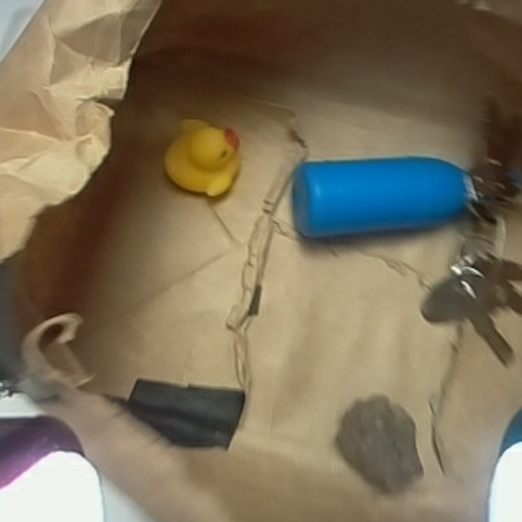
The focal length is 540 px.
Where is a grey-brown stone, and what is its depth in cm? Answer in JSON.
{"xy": [380, 444], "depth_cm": 23.9}
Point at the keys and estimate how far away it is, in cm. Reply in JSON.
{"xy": [485, 288], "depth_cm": 26.0}
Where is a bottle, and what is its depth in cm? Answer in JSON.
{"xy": [383, 193], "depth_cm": 23.4}
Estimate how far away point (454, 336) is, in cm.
25.7
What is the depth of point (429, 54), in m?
0.247
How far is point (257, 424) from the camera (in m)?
0.239
